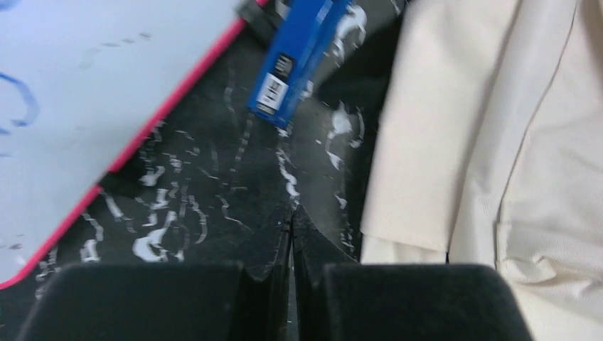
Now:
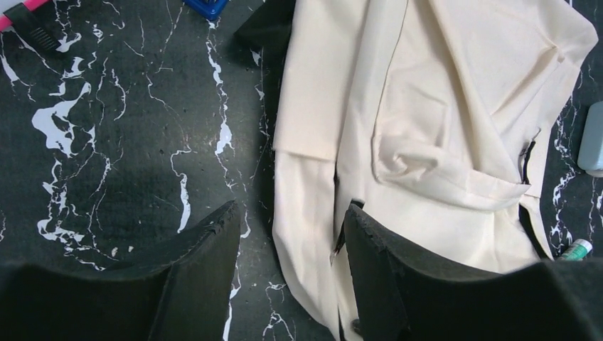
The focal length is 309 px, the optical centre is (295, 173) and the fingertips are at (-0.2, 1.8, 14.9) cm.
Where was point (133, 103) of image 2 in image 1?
[212, 226]
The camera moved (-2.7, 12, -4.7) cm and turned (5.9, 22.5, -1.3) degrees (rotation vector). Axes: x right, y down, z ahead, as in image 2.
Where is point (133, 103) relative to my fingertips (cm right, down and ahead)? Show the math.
Same point in image 1: (212, 226)
Lens distortion: small
With the camera's turn undone = (212, 226) rotated by (-5.9, -22.5, 1.3) degrees = (51, 272)
Shift in y = 272 - 103 = 169 px
Pixels from centre = 272 - 173 = 99 px
Depth = (focal length * move down - pixels from centre * move ahead) / shift = (309 * 12 - 99 * (-4.7)) / 169 = (3708 - (-465.3)) / 169 = 4173.3 / 169 = 24.7 cm
Right of the camera ~ -13.2 cm
Down from the camera ~ -5.7 cm
From the fingertips = (right, down, depth) - fingertips = (-13.2, -5.7, 24.7) - (-0.2, 1.8, 14.9) = (-13.0, -7.5, 9.8) cm
Would the fingertips close on that exact spot? no
